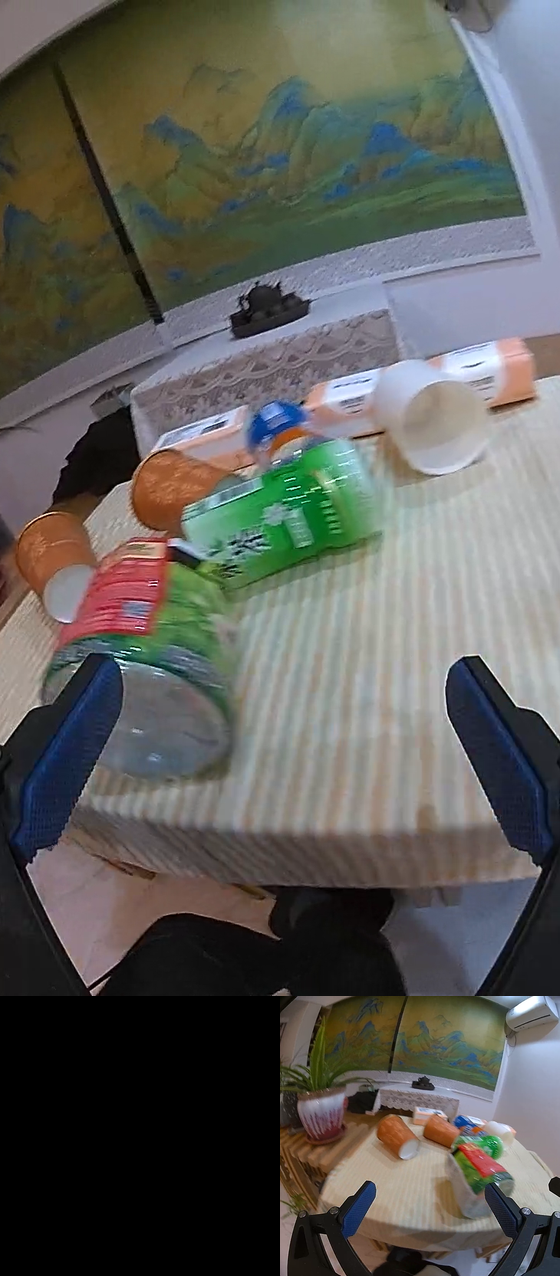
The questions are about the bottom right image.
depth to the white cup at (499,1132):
0.359 m.
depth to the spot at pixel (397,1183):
0.214 m.
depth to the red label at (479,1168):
0.154 m.
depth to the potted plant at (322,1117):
0.262 m.
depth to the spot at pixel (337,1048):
1.498 m.
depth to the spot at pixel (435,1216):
0.165 m.
